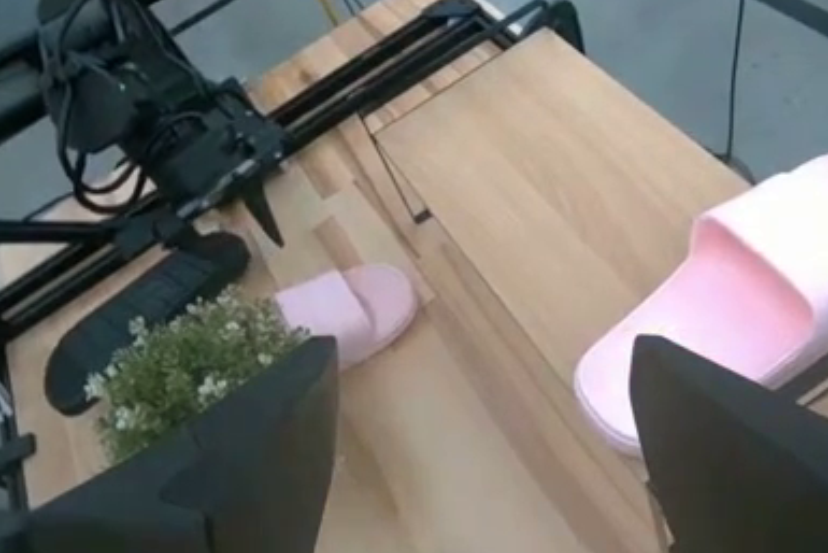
Quick check: fingertips to the pink slide at (x=786, y=276), along the approach axis, how far in mm? A rough figure will do.
around 260 mm
Lateral shift needed to align the end effector with the pink slide at (x=786, y=276) in mm? A rough figure will do.
right 190 mm
